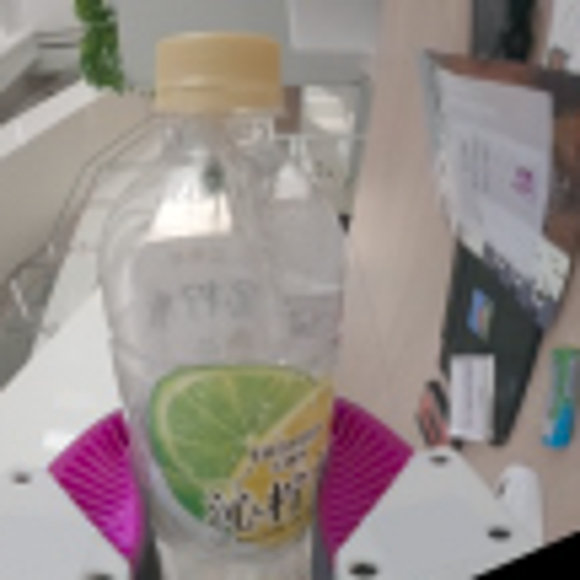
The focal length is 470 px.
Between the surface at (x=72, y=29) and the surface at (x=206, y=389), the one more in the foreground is the surface at (x=206, y=389).
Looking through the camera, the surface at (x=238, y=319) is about 3.7 inches away.
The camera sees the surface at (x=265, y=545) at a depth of 4.6 inches.
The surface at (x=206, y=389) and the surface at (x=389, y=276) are 29.9 inches apart.
